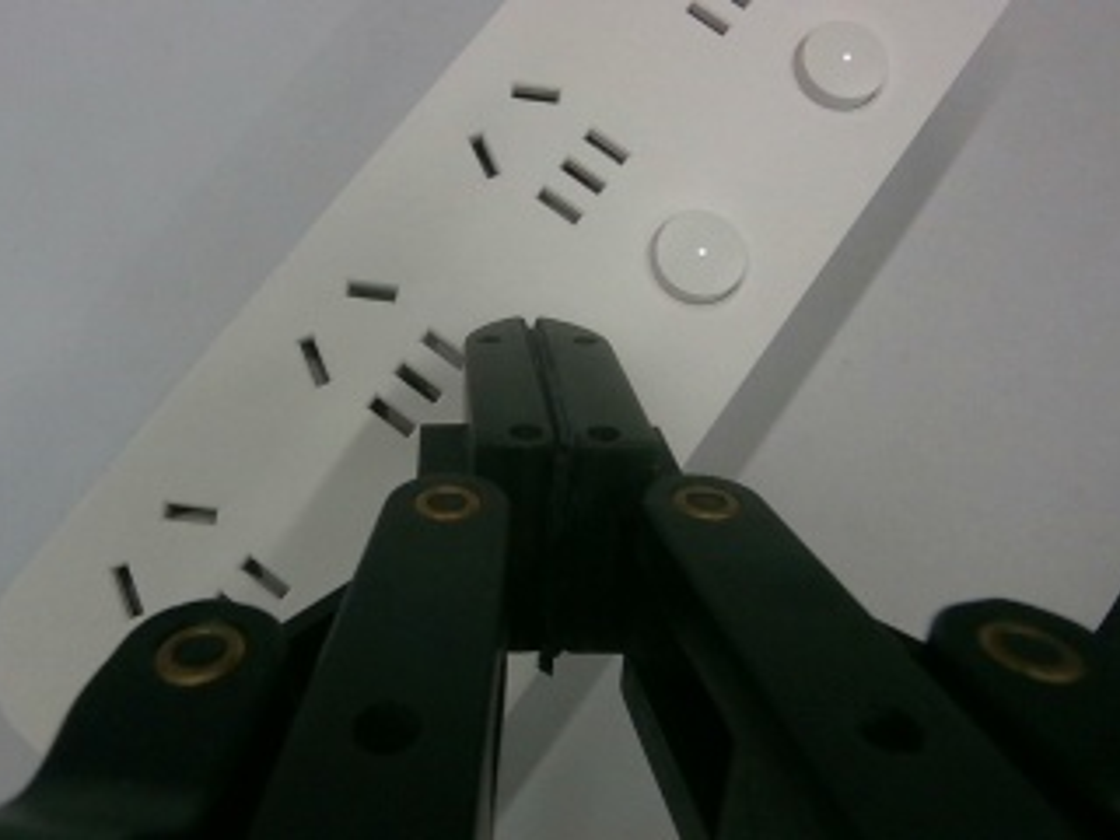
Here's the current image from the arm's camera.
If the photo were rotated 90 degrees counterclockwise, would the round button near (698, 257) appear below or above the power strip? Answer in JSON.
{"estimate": "above"}
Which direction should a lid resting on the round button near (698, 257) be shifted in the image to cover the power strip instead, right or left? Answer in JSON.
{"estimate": "left"}
